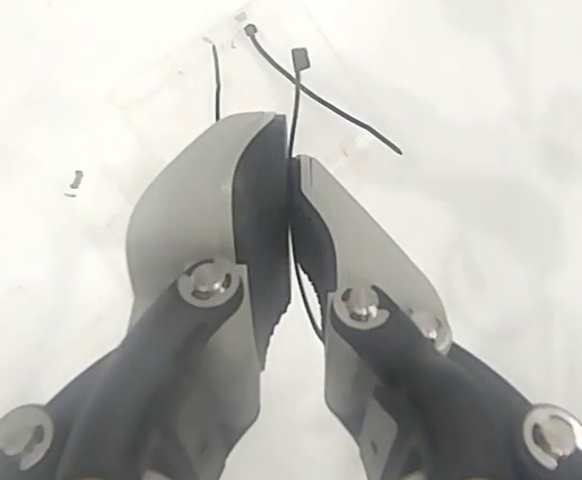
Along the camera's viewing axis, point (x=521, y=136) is 32.1 centimeters out.
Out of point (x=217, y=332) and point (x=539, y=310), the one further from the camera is point (x=539, y=310).
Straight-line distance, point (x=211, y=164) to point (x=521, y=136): 27.2 centimeters.
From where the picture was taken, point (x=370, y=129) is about 28.3 centimeters away.
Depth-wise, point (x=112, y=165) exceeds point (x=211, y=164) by 13.4 centimeters.
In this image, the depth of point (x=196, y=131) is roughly 24.9 centimeters.
